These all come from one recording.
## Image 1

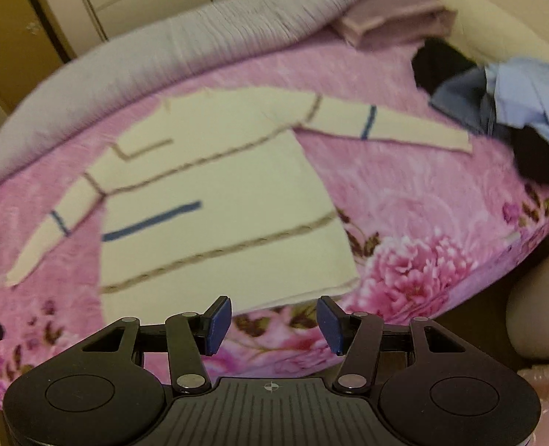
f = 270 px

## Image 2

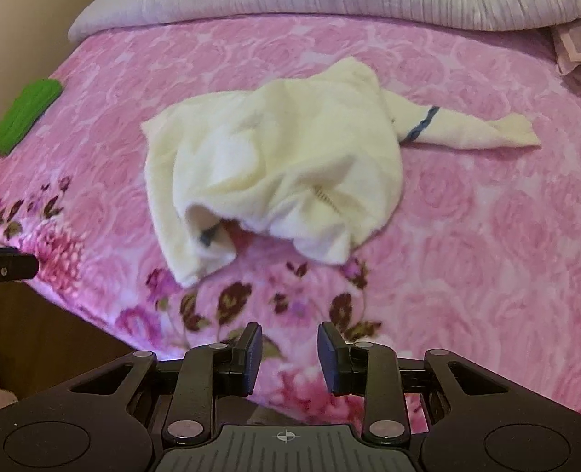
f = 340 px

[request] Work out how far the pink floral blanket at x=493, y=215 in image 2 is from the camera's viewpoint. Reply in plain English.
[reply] The picture puts the pink floral blanket at x=493, y=215 in image 2 at a depth of 17.4 inches.
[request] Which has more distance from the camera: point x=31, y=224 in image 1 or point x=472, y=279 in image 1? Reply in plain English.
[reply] Of point x=472, y=279 in image 1 and point x=31, y=224 in image 1, the more distant from the viewpoint is point x=31, y=224 in image 1.
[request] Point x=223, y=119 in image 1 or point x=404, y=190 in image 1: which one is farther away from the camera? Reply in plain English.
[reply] Ranking point x=223, y=119 in image 1 and point x=404, y=190 in image 1 by depth, the farther comes out as point x=223, y=119 in image 1.
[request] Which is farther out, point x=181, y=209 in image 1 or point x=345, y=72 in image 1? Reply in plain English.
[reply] Of point x=181, y=209 in image 1 and point x=345, y=72 in image 1, the more remote from the camera is point x=345, y=72 in image 1.
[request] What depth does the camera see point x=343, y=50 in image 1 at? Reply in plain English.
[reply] Point x=343, y=50 in image 1 sits 29.6 inches from the camera.
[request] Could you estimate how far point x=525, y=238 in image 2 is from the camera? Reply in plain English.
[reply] The z-distance from the camera to point x=525, y=238 in image 2 is 16.4 inches.
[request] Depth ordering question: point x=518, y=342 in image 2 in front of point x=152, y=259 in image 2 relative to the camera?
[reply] Yes.
